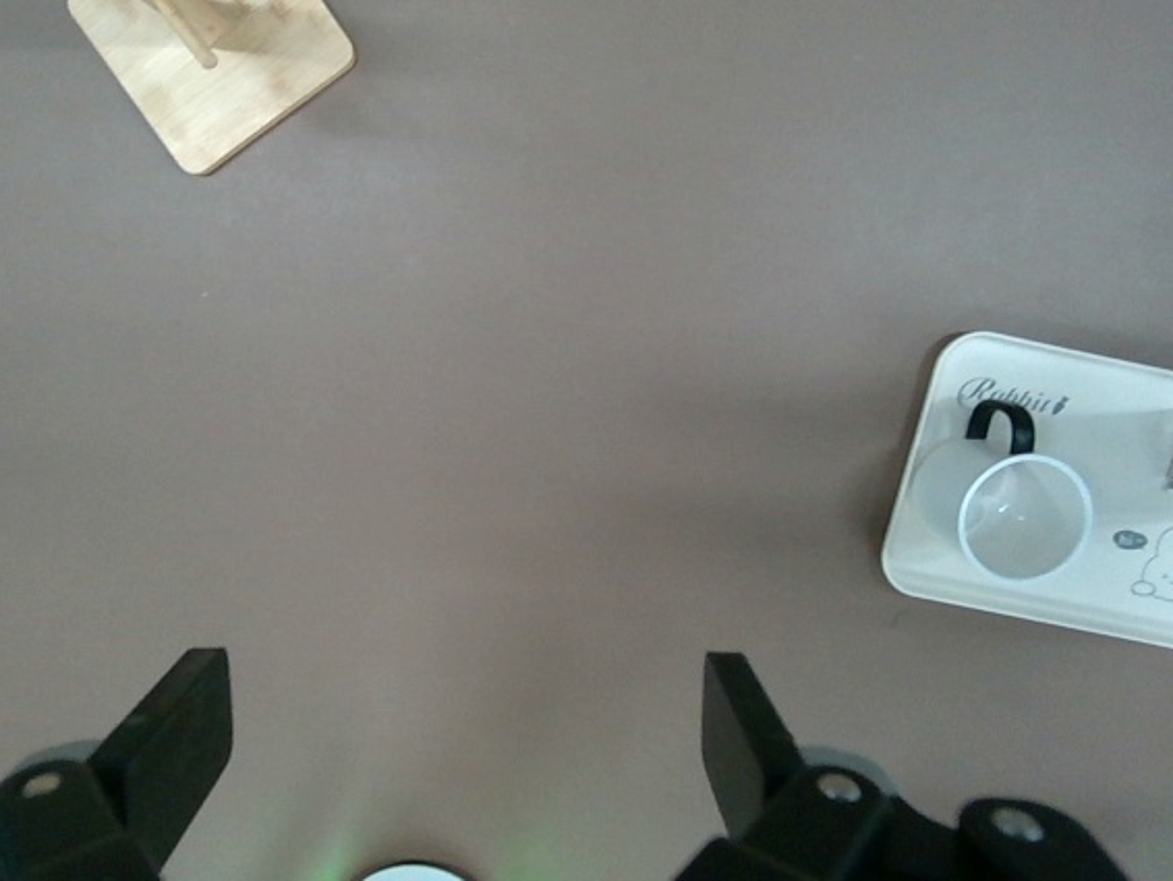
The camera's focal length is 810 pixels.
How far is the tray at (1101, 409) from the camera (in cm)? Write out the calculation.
Real span ≈ 22.1 cm
Edges: (1023, 616), (1076, 352)
Span in pixels = √((1076 − 1023)² + (616 − 352)²) = 269 px
Distance from the camera = focal length × real span / span in pixels = 810 × 22.1 / 269 = 66.5 cm
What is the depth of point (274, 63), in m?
0.60
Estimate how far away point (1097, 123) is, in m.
0.61
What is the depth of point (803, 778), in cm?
10.9
